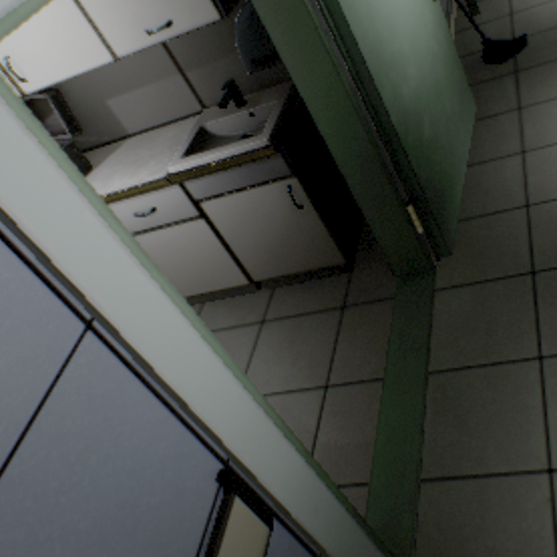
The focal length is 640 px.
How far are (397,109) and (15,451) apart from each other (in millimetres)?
2247

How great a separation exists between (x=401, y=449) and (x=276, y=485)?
1141 millimetres

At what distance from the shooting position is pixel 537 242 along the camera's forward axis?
305 cm

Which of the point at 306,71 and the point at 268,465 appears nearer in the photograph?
the point at 268,465

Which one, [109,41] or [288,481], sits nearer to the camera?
[288,481]

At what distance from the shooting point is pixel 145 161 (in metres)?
3.55

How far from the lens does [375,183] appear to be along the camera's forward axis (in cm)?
293

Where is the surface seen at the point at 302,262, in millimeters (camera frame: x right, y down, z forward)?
(154, -102, 3575)

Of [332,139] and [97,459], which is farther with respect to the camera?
[332,139]

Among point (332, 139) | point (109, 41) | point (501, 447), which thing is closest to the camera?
point (501, 447)

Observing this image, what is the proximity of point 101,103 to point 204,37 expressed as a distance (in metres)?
0.83

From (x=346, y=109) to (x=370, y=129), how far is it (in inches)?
6.7

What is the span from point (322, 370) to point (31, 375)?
2178 mm

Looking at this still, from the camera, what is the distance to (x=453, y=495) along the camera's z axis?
94.7 inches

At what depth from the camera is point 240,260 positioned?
3680 mm

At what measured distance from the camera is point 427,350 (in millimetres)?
2904

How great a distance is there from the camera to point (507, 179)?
3489 millimetres

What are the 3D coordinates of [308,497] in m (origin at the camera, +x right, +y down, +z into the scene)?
(0.09, 0.56, 1.73)

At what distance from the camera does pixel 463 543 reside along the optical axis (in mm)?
2268

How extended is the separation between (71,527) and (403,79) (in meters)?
2.44

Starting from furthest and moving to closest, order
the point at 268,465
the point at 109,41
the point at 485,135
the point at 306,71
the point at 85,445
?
1. the point at 485,135
2. the point at 109,41
3. the point at 306,71
4. the point at 268,465
5. the point at 85,445

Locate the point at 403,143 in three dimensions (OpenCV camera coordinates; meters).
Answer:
(0.58, -0.62, 2.84)

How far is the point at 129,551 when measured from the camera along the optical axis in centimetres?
123
